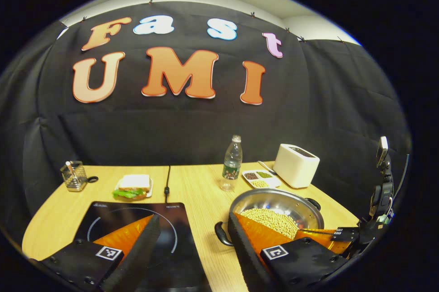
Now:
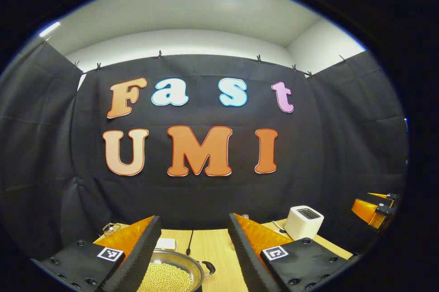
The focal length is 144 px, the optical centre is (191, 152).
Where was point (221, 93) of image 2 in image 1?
[209, 27]
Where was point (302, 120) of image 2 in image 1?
[290, 69]
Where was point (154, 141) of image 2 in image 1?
[130, 63]
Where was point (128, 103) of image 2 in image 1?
[107, 35]
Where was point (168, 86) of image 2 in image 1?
[154, 20]
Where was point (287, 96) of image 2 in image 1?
[277, 45]
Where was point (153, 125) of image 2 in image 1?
[131, 49]
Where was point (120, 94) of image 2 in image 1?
[100, 31]
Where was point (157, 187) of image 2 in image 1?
[127, 111]
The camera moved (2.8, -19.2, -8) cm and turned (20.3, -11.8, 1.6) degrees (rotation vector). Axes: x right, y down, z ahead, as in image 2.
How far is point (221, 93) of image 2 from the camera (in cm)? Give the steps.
Match in image 1: (209, 27)
Lens distortion: too large to triangulate
Estimated depth ≈ 76.9 cm
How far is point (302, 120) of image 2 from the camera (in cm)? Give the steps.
Match in image 1: (290, 69)
Lens distortion: too large to triangulate
Estimated depth ≈ 76.4 cm
